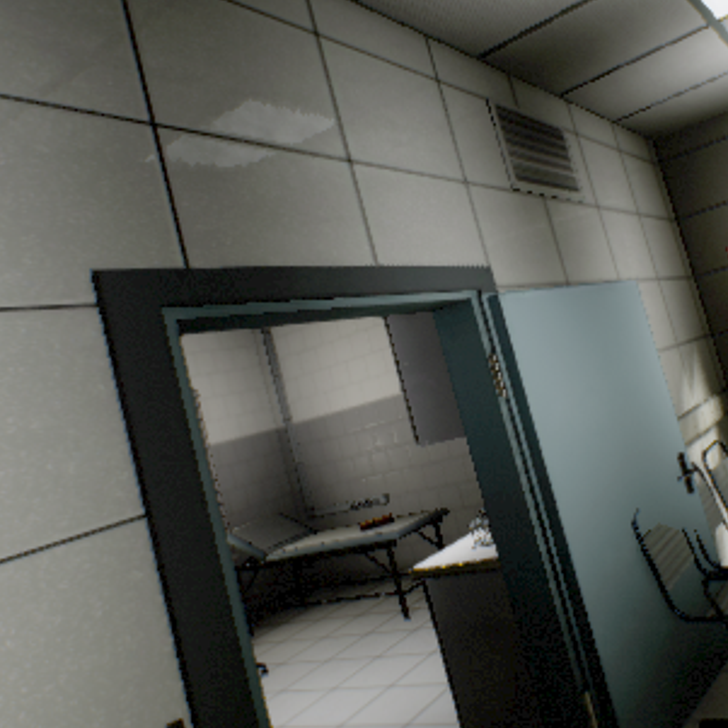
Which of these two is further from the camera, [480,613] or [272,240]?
[480,613]

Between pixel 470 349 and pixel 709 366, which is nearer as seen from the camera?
pixel 470 349

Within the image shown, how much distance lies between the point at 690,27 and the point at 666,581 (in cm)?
290

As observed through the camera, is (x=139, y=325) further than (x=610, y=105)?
No

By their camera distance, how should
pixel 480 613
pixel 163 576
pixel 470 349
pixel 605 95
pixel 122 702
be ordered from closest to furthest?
pixel 122 702, pixel 163 576, pixel 470 349, pixel 480 613, pixel 605 95

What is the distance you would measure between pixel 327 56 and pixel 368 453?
5.90 metres

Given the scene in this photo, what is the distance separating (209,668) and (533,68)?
11.2 ft

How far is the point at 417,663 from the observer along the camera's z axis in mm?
5446

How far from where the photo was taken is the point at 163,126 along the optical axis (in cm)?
213

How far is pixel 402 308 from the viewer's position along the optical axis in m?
2.92

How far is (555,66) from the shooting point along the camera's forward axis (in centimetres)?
405

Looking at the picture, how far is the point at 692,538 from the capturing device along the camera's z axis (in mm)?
3892

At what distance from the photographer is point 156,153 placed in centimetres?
209

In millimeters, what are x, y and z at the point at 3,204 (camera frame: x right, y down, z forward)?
(-750, -349, 1754)

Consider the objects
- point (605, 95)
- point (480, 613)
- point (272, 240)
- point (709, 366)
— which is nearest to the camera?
point (272, 240)

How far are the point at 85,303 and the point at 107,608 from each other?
657 millimetres

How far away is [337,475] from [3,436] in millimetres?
7075

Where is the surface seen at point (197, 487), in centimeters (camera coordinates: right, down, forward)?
(-38, 28, 192)

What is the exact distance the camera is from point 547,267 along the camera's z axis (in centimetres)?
383

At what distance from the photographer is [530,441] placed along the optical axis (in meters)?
3.12

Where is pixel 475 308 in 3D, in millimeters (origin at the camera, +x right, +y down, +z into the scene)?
(476, -238, 3159)

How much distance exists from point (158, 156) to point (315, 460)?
689 centimetres

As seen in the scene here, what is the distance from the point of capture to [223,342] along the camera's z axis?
885 cm
